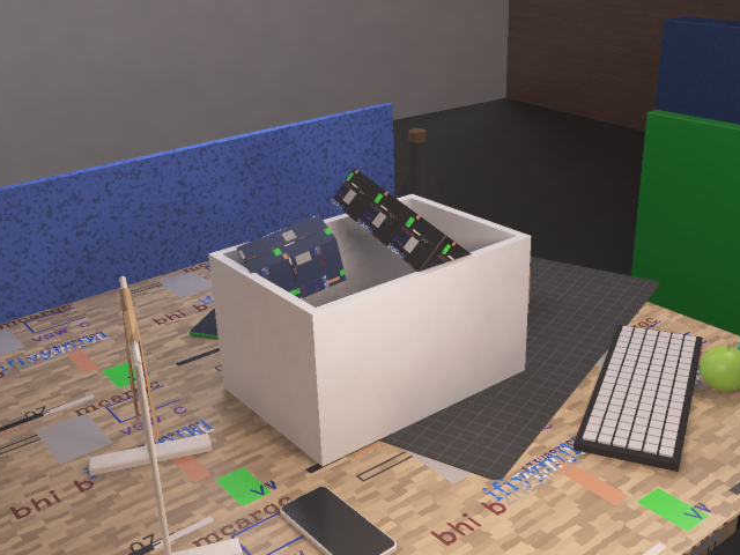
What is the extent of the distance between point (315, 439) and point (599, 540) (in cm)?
36.7

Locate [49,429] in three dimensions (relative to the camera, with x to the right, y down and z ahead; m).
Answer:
(-0.458, 0.217, 1.235)

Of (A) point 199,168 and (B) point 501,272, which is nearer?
(B) point 501,272

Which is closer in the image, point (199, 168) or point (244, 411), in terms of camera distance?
point (244, 411)

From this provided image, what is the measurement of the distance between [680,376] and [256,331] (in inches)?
24.30

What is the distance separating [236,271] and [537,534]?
0.51m

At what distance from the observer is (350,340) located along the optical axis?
109.8 cm

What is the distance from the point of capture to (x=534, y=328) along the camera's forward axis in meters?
1.47

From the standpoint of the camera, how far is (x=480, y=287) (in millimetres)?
1221

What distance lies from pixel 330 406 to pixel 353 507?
0.13 m

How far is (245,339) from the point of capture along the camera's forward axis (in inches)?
47.80

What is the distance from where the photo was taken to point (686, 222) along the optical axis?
2657 millimetres

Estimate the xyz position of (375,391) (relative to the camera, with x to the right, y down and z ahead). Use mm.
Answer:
(7, 150, 1153)

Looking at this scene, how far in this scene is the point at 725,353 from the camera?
4.120ft

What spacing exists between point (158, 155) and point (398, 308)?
0.73 metres

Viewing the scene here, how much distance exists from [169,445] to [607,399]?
1.994 ft

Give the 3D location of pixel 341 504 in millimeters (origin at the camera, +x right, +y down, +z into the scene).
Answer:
(-34, 274, 1054)

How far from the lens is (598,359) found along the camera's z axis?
4.493ft

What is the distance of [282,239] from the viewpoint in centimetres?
120.8

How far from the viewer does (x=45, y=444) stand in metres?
1.20
